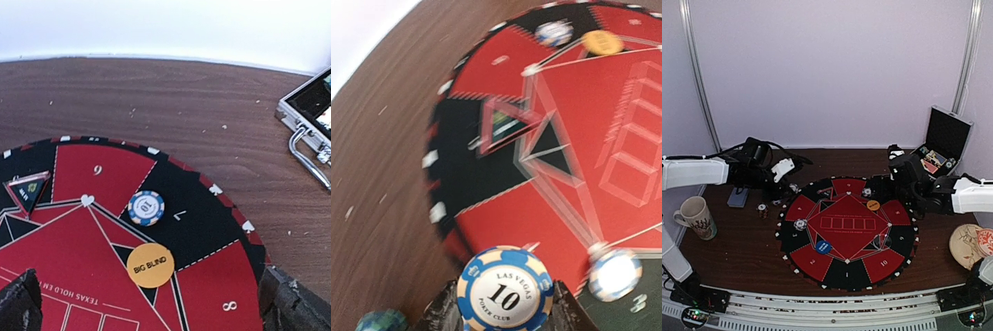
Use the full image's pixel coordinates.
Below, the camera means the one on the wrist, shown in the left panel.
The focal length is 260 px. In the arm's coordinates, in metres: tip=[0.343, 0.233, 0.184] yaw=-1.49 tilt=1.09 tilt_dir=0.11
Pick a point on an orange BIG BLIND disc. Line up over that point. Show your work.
Orange BIG BLIND disc: at (150, 265)
Spot straight below the gripper: (163, 310)
Error right in the picture ~ -0.012 m
Error up in the picture ~ 0.048 m
Picture right, in the arm's axes = (cos(yaw), sin(yaw)) = (cos(-1.49), sin(-1.49)) = (0.081, -0.997)
Picture up, in the arm's axes = (-sin(yaw), cos(yaw)) = (0.997, 0.081)
Move = error right * picture right + error up * picture up = -0.012 * (0.081, -0.997) + 0.048 * (0.997, 0.081) = (0.047, 0.016) m
Goal = tip + move = (0.343, 0.233) + (0.047, 0.016) = (0.390, 0.249) m
Length of the move = sqrt(0.047**2 + 0.016**2) = 0.050 m
Lined up already (within 0.02 m)? 0.050 >= 0.02, so no
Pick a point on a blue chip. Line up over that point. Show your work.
Blue chip: at (145, 208)
Spot straight below the gripper: (163, 310)
Error right in the picture ~ -0.016 m
Error up in the picture ~ 0.111 m
Picture right, in the arm's axes = (cos(yaw), sin(yaw)) = (cos(-1.49), sin(-1.49)) = (0.081, -0.997)
Picture up, in the arm's axes = (-sin(yaw), cos(yaw)) = (0.997, 0.081)
Move = error right * picture right + error up * picture up = -0.016 * (0.081, -0.997) + 0.111 * (0.997, 0.081) = (0.109, 0.025) m
Goal = tip + move = (0.343, 0.233) + (0.109, 0.025) = (0.452, 0.258) m
Length of the move = sqrt(0.109**2 + 0.025**2) = 0.112 m
Lined up already (within 0.02 m)? 0.112 >= 0.02, so no
